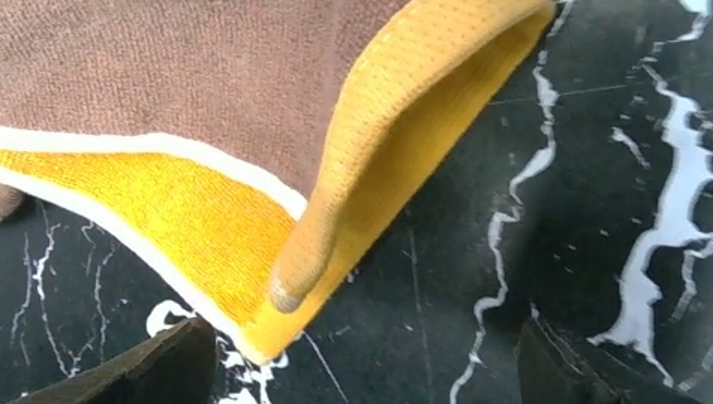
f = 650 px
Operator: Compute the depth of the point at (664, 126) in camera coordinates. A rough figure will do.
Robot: 14 centimeters
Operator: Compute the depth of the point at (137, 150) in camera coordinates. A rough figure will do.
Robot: 19 centimeters
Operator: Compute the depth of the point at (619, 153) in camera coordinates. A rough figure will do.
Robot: 15 centimeters
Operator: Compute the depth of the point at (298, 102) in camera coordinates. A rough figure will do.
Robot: 17 centimeters
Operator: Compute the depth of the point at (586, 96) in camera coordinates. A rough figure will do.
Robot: 15 centimeters
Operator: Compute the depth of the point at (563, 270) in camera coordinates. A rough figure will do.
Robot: 16 centimeters
